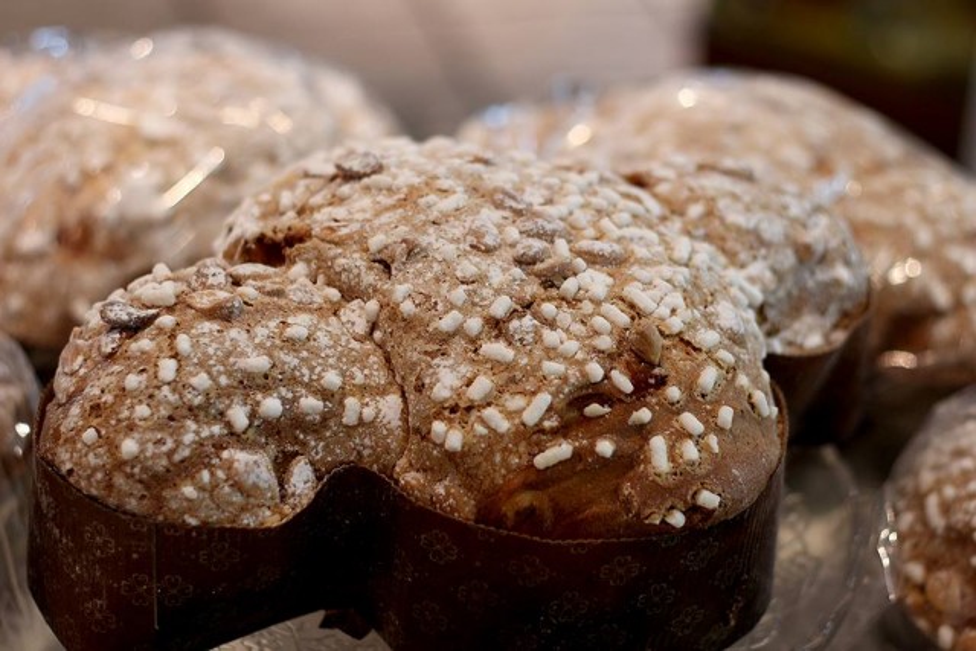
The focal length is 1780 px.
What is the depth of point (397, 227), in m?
0.504
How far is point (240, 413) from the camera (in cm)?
46.5
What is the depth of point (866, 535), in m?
0.577
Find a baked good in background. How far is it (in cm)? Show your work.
Location: (796, 157)
Opposite edges: (494, 112), (970, 258)
Span in pixels = √((970 - 494)² + (258 - 112)²) = 498 px
Physical span ≈ 19.0 cm
Depth = focal length · physical span / span in pixels = 1780 · 19.0 / 498 = 67.9 cm
